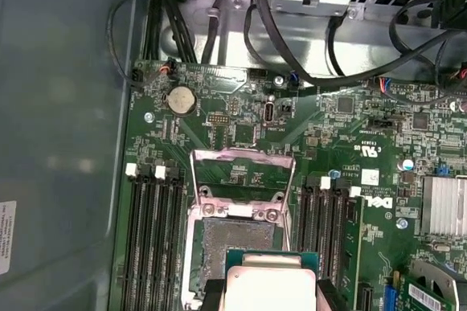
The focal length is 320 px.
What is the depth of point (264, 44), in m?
0.256
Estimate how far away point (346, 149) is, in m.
0.239
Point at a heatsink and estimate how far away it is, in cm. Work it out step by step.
Location: (456, 202)
Opposite edges: (454, 235), (458, 178)
Size in pixels = sqrt((458 - 454)**2 + (235 - 178)**2) = 57 px
Physical size ~ 4.1 cm
Distance from the camera = focal length * physical size / size in pixels = 320 * 4.1 / 57 = 23.0 cm
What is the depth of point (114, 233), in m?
0.232
